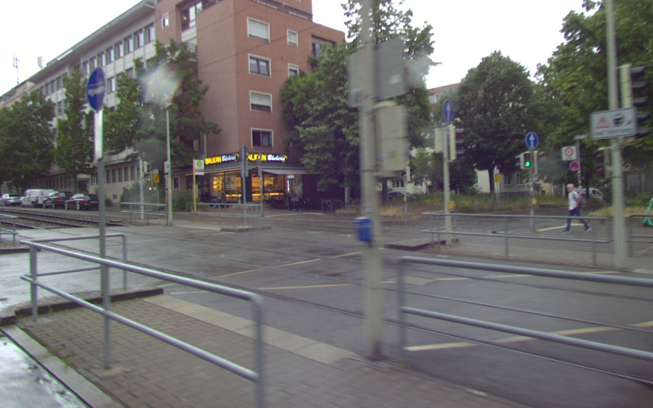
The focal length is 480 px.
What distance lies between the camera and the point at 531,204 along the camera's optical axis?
1749cm

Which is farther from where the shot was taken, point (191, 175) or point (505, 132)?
point (191, 175)

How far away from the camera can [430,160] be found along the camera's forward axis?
160ft

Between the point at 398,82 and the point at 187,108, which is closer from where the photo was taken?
the point at 398,82

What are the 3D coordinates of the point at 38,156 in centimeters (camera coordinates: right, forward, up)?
(-3543, 6005, 572)

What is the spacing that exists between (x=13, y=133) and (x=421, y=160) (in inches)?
1843

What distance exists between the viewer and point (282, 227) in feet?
67.1

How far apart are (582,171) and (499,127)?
18.2 metres

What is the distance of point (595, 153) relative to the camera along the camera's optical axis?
24.9 m

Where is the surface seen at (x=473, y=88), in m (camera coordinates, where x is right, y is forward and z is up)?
(12.22, 39.22, 9.29)

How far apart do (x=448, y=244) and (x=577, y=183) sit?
294 inches

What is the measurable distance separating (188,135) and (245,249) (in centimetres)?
3104

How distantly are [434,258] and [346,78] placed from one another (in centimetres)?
670

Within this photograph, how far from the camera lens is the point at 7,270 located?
10.0 metres

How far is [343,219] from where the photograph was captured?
26604 millimetres

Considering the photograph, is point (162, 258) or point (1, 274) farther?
point (162, 258)

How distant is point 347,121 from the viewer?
2760 centimetres

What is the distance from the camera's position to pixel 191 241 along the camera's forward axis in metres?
14.8

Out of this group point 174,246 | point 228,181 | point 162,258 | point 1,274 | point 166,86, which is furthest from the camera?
point 228,181

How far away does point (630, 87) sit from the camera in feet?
76.5

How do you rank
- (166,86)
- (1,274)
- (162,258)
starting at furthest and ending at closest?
1. (166,86)
2. (162,258)
3. (1,274)

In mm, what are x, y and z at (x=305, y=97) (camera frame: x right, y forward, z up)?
(-1559, 35320, 7672)

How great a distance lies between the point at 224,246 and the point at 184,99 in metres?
29.5
